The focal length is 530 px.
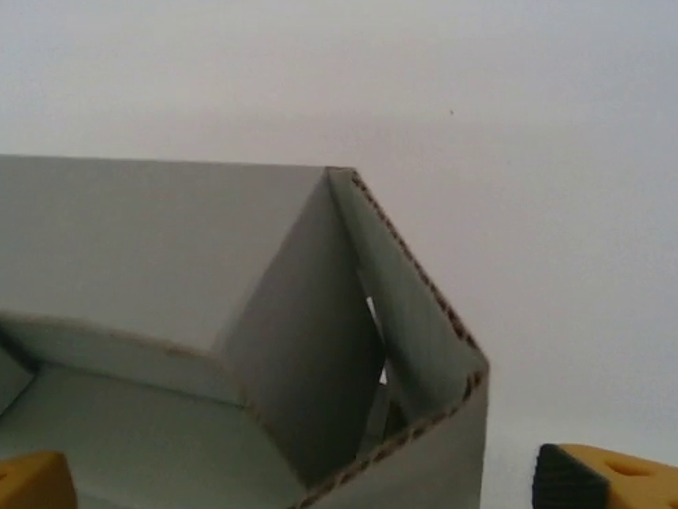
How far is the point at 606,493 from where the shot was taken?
0.250 ft

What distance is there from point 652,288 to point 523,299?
0.059 metres

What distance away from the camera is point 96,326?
8.5cm

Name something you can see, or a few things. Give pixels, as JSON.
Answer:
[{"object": "paper box", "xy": [131, 240]}]

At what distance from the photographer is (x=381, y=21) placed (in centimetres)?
37.0

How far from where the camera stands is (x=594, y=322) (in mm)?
252

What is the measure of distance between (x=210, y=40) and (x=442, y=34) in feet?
0.535

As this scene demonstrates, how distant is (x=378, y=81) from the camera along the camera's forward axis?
34.3 cm

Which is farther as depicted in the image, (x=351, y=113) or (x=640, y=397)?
(x=351, y=113)

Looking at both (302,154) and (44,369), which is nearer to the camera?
(44,369)

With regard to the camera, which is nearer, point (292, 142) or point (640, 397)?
point (640, 397)

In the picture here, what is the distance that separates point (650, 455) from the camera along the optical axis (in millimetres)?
223

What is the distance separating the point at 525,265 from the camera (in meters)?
0.270

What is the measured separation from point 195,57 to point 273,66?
0.061 meters

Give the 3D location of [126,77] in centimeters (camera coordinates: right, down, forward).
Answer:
(-15.3, -12.7, 37.8)

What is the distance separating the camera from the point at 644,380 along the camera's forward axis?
0.237m

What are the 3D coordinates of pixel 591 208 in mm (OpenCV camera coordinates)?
(129, -24, 281)

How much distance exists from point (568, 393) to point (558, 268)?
0.062 m
